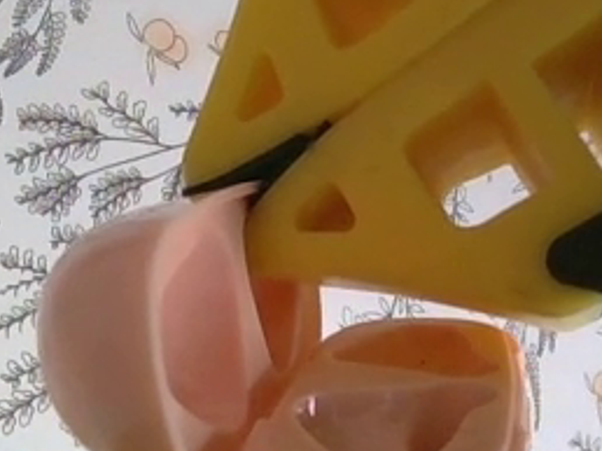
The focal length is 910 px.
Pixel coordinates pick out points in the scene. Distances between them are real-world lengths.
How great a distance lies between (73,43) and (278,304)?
16.6 centimetres

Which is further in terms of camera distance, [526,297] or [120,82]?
[120,82]

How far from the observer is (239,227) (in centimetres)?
8.3

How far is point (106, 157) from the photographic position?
9.29 inches

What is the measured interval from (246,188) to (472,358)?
1.02 inches

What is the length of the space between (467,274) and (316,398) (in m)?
0.02

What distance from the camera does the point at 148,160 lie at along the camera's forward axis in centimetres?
24.2

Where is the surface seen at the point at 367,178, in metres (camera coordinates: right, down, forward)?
(0.006, -0.004, 0.079)

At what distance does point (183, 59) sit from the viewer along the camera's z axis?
0.25 meters

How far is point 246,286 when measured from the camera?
82 mm

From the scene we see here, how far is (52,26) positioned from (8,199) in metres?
0.05

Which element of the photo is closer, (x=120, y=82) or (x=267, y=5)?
(x=267, y=5)

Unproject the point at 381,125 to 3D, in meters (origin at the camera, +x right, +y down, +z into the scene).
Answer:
(0.007, -0.009, 0.078)

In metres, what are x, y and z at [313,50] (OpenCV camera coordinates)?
(0.001, -0.016, 0.082)

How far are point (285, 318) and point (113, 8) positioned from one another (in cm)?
17.4

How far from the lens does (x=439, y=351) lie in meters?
0.08

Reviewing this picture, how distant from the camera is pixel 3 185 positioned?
0.725 ft

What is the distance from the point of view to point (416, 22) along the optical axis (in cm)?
7.6

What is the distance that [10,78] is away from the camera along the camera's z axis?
0.740 ft

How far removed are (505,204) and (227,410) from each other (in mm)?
251

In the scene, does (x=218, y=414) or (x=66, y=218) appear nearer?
(x=218, y=414)
